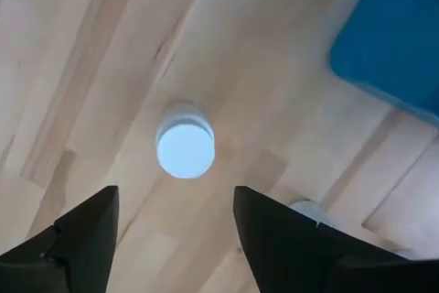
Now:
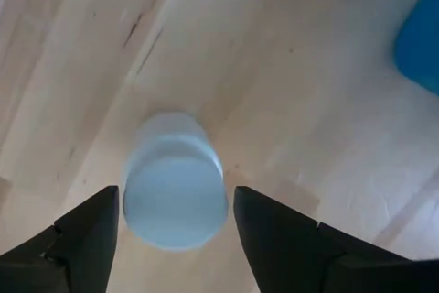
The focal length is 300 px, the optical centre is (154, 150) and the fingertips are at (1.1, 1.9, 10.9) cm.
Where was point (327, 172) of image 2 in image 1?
[291, 143]
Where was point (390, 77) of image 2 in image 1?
[329, 77]
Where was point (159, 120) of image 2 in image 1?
[175, 108]
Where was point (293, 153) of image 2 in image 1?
[266, 129]
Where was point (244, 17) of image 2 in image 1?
[231, 39]
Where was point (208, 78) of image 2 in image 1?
[208, 79]
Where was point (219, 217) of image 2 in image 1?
[210, 158]
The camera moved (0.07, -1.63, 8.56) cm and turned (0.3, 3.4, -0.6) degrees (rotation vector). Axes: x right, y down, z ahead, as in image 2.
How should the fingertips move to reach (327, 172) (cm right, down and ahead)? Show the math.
Match in image 1: (291, 143)
Lens distortion: small
Corrected for the turn = (291, 143) rotated by (-0.3, -3.4, 0.6) degrees = (270, 146)
Parallax in x = 270 - 327 = -57 px
Pixels from centre = 270 - 154 = 116 px
Depth = (focal length * move right - pixels from centre * move ahead) / parallax = (300 * 0.07 - 116 * 8.56) / (-57) = (21 - 992.96) / (-57) = -971.96 / (-57) = 17.1 cm
Right of the camera = (x - centre x) * depth / focal length = (327 - 154) * 17.1 / 300 = 9.9 cm
Down from the camera = (y - centre y) * depth / focal length = (172 - 150) * 17.1 / 300 = 1.3 cm
From the fingertips = (right, down, depth) - fingertips = (9.9, 1.3, 17.1) - (1.1, 1.9, 10.9) = (8.8, -0.6, 6.2) cm
Between the fingers? no
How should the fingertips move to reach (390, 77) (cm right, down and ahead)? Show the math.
Match in image 1: (329, 77)
Lens distortion: small
Corrected for the turn = (329, 77) rotated by (-0.3, -3.4, 0.6) degrees = (306, 83)
Parallax in x = 306 - 390 = -84 px
Pixels from centre = 306 - 154 = 152 px
Depth = (focal length * move right - pixels from centre * move ahead) / parallax = (300 * 0.07 - 152 * 8.56) / (-84) = (21 - 1301.12) / (-84) = -1280.12 / (-84) = 15.2 cm
Right of the camera: about 12.1 cm
Down from the camera: about -3.8 cm
From the fingertips = (right, down, depth) - fingertips = (12.1, -3.8, 15.2) - (1.1, 1.9, 10.9) = (11.0, -5.7, 4.3) cm
Between the fingers? no
